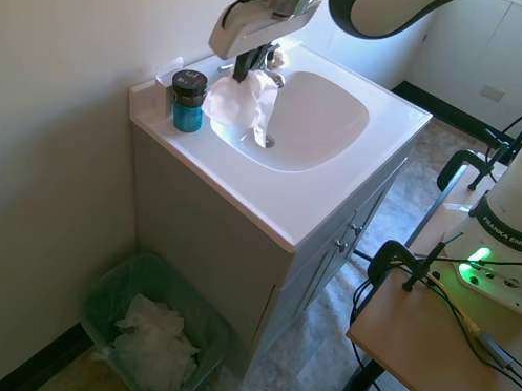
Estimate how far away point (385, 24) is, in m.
0.463
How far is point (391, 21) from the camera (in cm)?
46.0
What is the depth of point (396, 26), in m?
0.468
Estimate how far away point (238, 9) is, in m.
0.545
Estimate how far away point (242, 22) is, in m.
0.548
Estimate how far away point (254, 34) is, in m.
0.596
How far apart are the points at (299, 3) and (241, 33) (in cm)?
8.8
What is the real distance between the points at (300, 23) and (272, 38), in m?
0.066
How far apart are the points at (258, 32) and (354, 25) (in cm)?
16.5
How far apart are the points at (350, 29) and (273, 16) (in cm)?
14.0
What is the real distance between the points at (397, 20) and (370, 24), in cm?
2.9
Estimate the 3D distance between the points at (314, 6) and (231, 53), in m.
0.169
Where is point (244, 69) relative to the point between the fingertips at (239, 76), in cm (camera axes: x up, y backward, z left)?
0.5, 3.4, -0.7
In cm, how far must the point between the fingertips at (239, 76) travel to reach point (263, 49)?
7.2
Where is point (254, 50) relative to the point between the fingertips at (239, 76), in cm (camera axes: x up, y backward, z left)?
2.8, 7.1, -2.2
